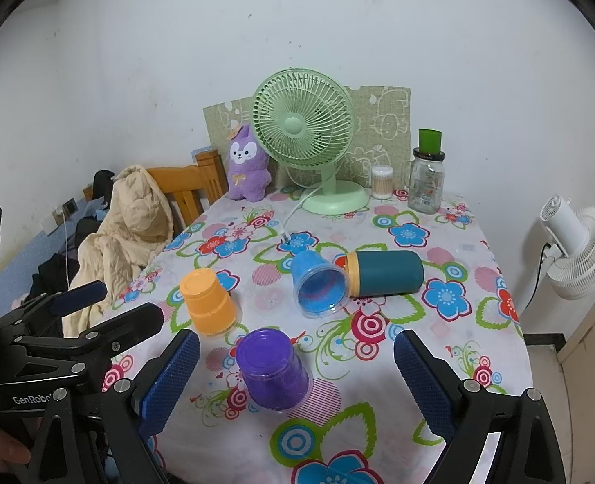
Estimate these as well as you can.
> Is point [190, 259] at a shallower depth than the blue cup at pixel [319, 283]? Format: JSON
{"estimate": false}
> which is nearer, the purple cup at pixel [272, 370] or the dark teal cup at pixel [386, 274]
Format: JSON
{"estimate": "purple cup"}
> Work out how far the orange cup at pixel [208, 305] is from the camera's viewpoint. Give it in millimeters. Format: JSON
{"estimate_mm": 296}
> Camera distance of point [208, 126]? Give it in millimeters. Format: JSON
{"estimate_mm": 705}
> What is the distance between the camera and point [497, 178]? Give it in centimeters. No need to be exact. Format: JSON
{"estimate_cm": 52}
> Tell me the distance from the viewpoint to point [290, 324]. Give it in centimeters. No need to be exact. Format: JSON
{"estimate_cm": 32}
